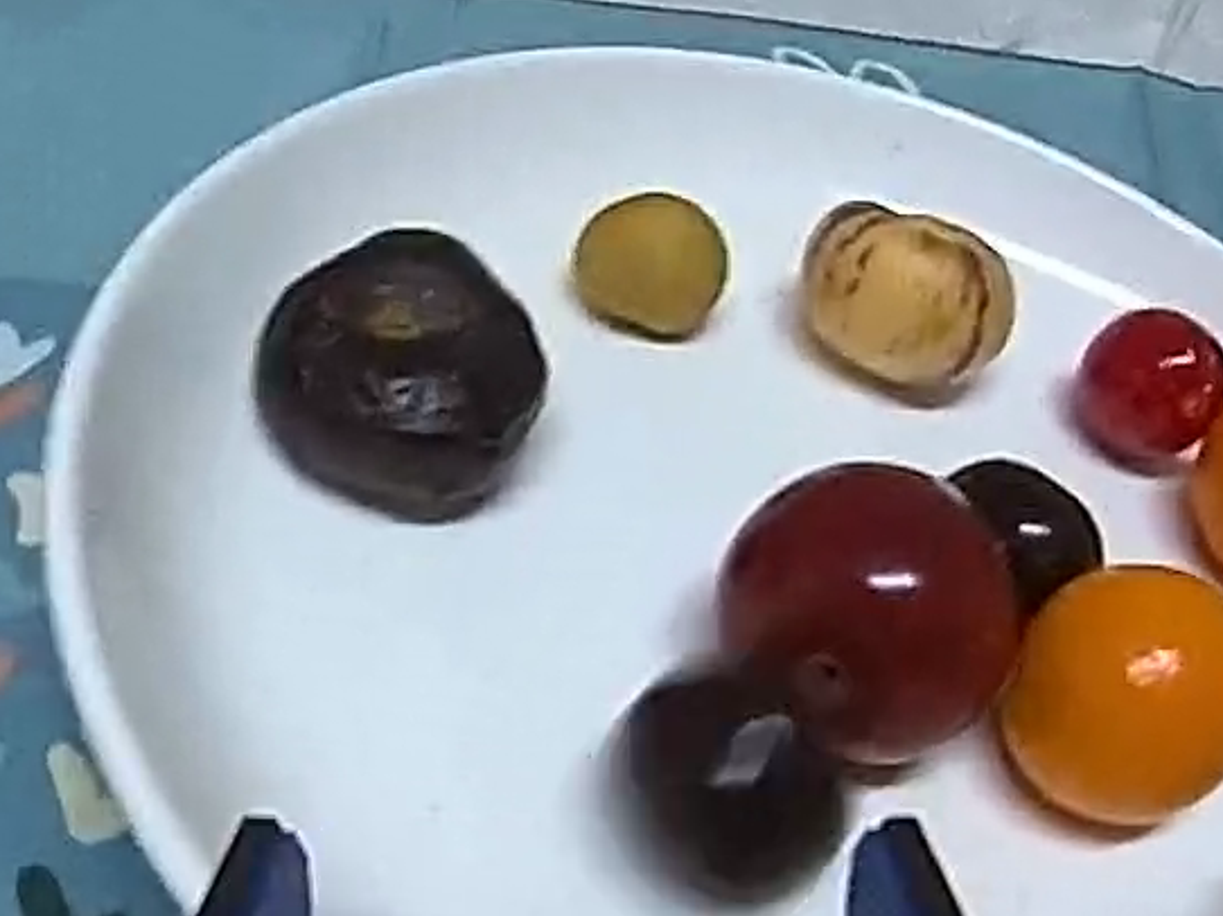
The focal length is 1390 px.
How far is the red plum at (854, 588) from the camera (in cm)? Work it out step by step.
Physical size ≈ 4.1 cm
Edges: (766, 504), (984, 710)
Size in the image = √((984 − 766)² + (710 − 504)²) = 300 px
Distance = focal length × physical size ÷ size in the image = 1390 × 4.1 ÷ 300 = 19.0 cm
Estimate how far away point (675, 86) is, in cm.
27.9
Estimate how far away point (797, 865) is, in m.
0.163
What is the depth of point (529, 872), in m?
0.173
